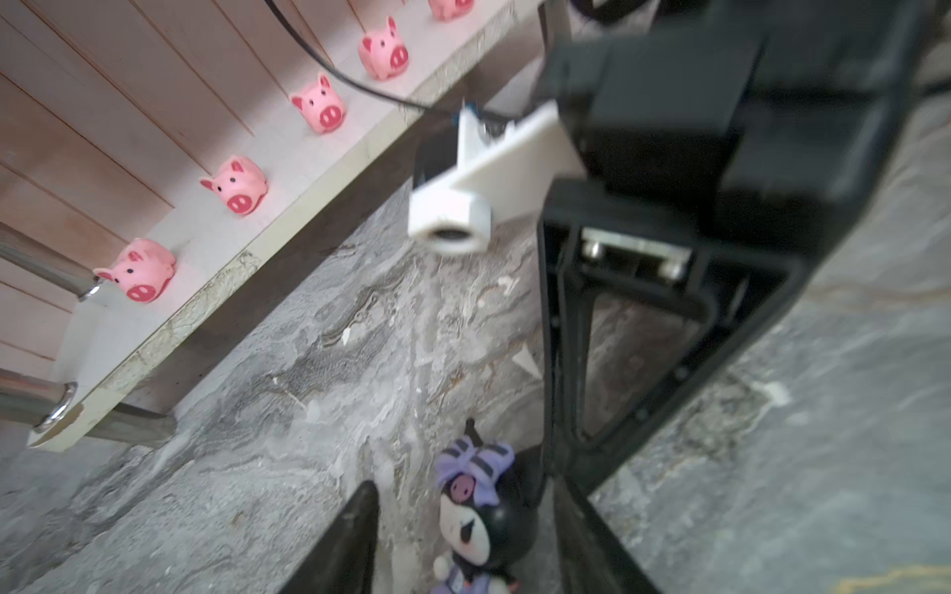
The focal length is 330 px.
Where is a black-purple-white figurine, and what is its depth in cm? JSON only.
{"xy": [490, 481], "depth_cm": 10.7}
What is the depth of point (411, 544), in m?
0.142
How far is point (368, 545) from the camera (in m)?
0.083
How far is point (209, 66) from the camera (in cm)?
40.5
